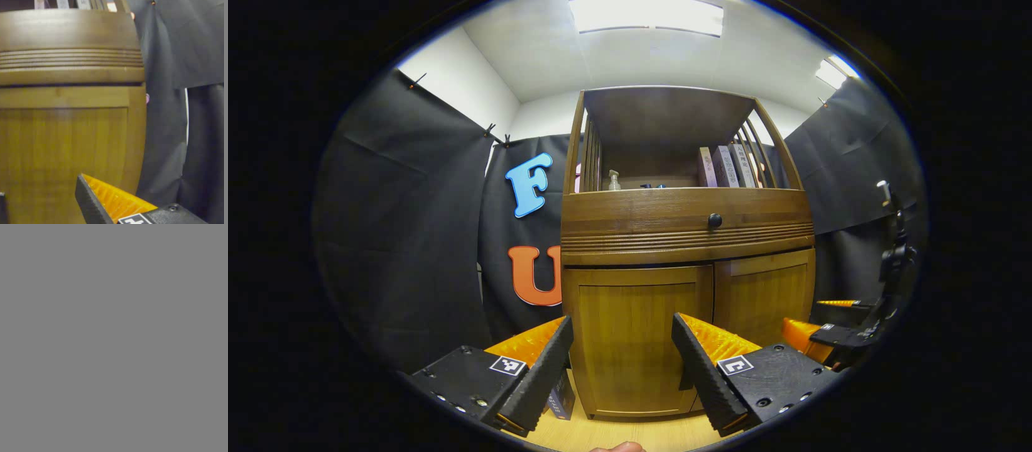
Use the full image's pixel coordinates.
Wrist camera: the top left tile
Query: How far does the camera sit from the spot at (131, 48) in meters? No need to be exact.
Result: 0.28 metres
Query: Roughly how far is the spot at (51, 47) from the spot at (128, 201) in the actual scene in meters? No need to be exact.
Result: 0.24 metres
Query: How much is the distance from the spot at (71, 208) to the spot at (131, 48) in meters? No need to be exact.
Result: 0.31 metres
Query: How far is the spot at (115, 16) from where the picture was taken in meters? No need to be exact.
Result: 0.28 metres
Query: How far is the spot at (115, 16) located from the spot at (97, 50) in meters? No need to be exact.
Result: 0.09 metres
